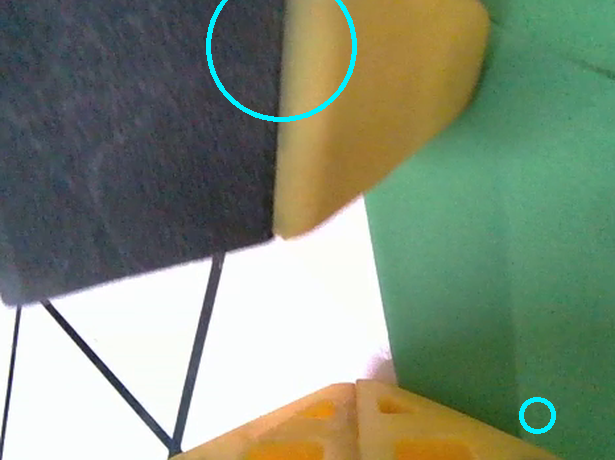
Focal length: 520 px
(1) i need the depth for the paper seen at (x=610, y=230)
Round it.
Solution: About 3 inches
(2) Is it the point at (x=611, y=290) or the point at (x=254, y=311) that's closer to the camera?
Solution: The point at (x=611, y=290)
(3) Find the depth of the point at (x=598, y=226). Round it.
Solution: About 3 inches
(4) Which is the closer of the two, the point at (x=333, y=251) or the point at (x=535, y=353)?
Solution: The point at (x=535, y=353)
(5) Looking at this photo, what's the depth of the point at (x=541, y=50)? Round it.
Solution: About 3 inches
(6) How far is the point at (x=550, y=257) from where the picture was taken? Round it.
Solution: About 3 inches
